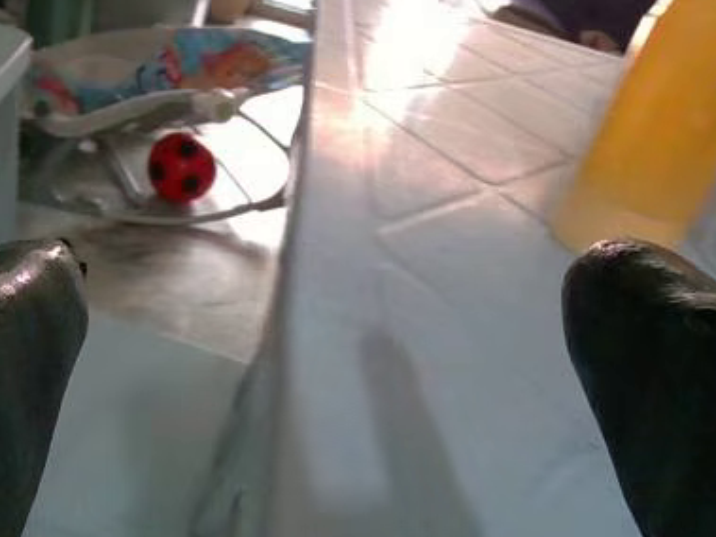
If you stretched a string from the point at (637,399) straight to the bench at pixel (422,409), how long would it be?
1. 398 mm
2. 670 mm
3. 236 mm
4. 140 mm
4. 140 mm
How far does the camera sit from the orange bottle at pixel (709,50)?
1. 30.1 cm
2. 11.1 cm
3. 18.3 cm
1. 30.1 cm
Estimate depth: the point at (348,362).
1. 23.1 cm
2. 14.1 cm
1. 23.1 cm
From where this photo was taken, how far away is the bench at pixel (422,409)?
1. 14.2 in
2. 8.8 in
2. 8.8 in
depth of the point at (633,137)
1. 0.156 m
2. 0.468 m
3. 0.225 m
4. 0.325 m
4. 0.325 m
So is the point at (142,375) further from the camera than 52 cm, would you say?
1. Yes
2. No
1. Yes
